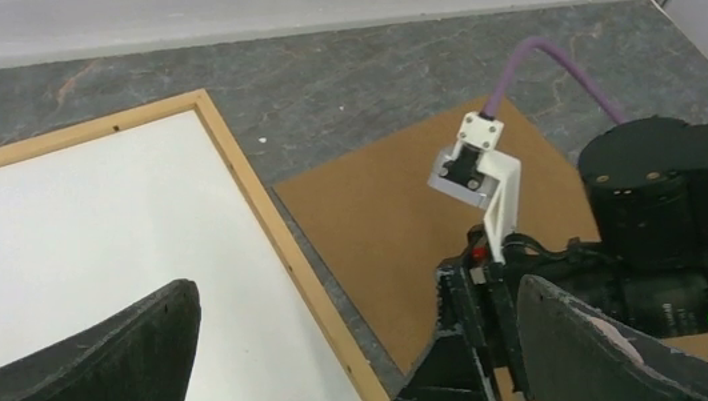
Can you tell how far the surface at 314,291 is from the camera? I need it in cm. 49.6cm.
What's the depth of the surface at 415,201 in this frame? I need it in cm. The camera is 57.5cm from the surface at 415,201.
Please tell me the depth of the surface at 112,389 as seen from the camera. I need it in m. 0.096m from the camera.
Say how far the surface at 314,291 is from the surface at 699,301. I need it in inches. My estimate is 11.8in.
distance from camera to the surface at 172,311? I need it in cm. Roughly 12.7cm.
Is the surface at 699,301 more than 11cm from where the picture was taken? Yes.
